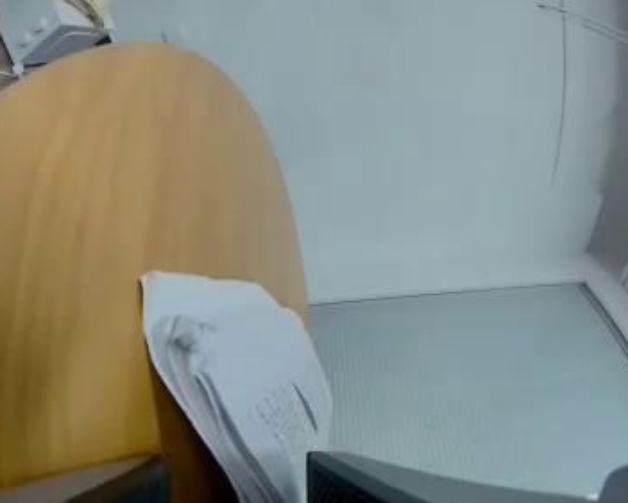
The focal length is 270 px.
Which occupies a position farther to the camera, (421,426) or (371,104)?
(371,104)

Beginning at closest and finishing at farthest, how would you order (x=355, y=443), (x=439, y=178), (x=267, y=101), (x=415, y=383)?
(x=355, y=443) < (x=415, y=383) < (x=267, y=101) < (x=439, y=178)

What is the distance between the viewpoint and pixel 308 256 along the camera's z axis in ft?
5.02

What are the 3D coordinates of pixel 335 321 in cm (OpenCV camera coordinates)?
(11.4, 34.1, 133.3)

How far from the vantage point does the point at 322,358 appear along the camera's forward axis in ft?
3.74

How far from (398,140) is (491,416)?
121.9cm

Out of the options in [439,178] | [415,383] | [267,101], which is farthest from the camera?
[439,178]

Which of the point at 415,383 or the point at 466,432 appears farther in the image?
the point at 415,383

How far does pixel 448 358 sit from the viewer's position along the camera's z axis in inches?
43.28

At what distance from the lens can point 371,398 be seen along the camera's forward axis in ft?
3.17

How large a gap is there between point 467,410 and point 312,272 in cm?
102.5

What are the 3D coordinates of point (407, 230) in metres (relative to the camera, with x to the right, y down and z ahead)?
(0.499, -0.124, 1.511)

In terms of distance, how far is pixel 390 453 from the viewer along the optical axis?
2.538 feet

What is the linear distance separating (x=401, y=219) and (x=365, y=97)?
613mm

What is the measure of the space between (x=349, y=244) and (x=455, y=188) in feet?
2.04

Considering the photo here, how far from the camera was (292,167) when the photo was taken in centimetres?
132.6

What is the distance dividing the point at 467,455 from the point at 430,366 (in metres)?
0.39

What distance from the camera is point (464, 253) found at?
5.182ft

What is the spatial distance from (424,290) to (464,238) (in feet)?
1.23

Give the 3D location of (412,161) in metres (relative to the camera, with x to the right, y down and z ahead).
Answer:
(0.479, -0.439, 1.358)

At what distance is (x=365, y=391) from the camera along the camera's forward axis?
99.5 centimetres

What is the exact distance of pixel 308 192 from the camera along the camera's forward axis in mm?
1384

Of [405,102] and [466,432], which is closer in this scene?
[466,432]
